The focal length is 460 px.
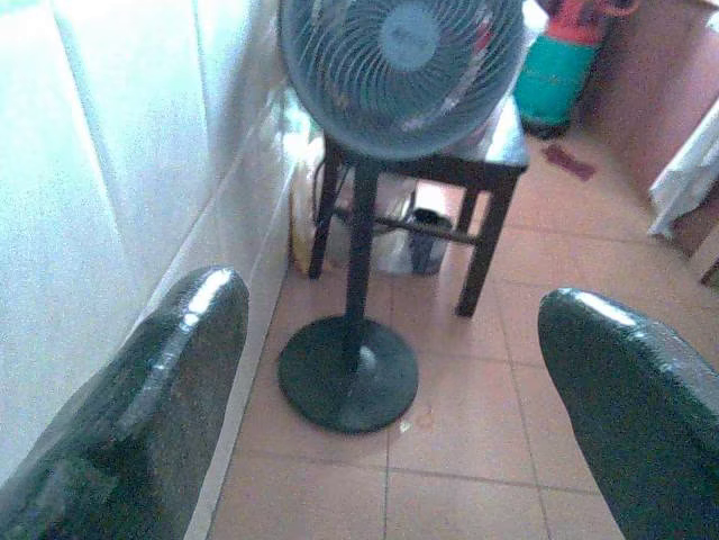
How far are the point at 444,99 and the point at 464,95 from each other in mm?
22

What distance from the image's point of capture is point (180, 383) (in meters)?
0.067

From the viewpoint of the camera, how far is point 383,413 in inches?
33.91

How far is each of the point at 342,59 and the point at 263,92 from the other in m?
0.247

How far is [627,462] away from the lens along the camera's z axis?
73mm

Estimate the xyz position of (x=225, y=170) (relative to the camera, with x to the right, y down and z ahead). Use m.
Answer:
(-0.166, -0.119, 0.551)

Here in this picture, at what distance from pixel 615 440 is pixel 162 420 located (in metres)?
0.071

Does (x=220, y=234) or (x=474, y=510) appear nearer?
(x=220, y=234)

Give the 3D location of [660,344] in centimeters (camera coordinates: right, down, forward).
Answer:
(4.6, 1.2, 7.1)

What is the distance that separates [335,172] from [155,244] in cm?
55.6

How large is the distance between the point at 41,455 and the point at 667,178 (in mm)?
1597

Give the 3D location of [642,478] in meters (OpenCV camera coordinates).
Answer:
(0.043, 0.032, 0.070)

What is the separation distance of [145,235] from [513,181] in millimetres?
680

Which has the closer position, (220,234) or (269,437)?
(220,234)

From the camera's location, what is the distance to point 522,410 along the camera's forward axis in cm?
92.1

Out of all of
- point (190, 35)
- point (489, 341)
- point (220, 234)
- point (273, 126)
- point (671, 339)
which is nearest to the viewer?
point (671, 339)

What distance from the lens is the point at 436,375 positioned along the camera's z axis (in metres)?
0.956

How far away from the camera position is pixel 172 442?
0.214 feet

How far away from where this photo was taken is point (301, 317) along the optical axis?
102.3 centimetres

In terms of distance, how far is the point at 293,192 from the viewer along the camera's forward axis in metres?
1.040

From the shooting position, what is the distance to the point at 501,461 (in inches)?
33.33

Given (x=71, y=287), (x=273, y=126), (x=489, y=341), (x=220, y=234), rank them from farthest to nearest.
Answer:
(x=489, y=341), (x=273, y=126), (x=220, y=234), (x=71, y=287)

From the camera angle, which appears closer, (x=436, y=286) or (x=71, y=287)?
(x=71, y=287)
